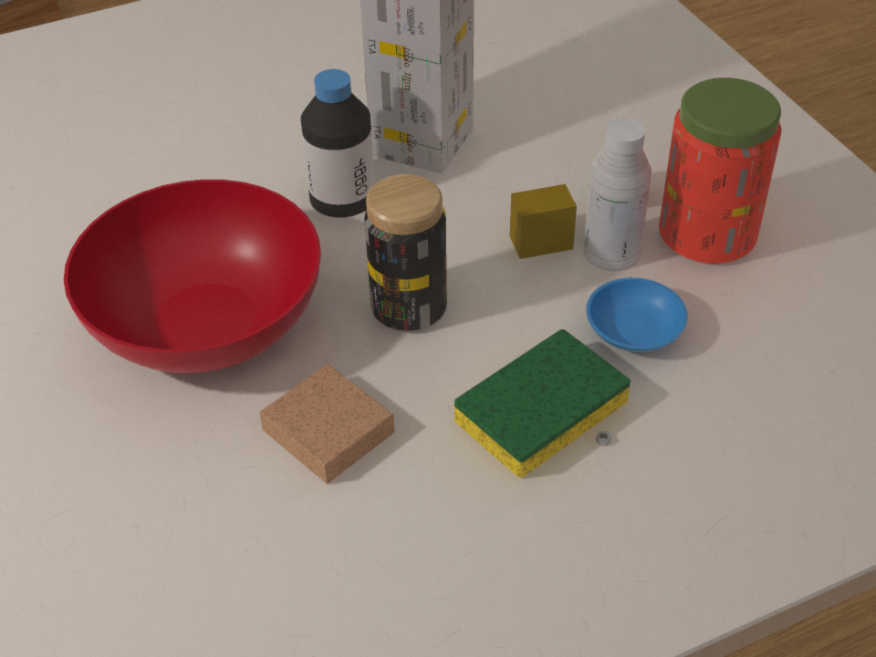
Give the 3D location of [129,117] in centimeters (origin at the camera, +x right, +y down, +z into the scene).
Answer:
(-29.8, -20.4, 121.5)

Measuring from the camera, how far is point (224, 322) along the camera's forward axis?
101.2cm

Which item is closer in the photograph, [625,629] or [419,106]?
[625,629]

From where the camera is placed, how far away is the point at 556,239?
106.0cm

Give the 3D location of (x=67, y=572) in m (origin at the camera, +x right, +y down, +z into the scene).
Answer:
(-0.251, 0.165, 0.853)

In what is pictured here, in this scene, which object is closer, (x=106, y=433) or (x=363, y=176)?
(x=106, y=433)

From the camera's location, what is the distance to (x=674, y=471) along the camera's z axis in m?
0.906

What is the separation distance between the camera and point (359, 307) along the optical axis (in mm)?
1027

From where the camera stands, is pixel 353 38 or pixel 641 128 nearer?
pixel 641 128

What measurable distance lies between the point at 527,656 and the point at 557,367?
231mm

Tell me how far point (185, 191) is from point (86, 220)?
0.405ft

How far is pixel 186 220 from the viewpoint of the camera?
41.38 inches

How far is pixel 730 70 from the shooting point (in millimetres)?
1256

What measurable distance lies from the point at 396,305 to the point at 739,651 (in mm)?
998

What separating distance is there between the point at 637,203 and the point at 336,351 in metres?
0.268

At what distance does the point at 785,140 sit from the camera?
117.6 centimetres

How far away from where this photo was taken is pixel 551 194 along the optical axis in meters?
1.050
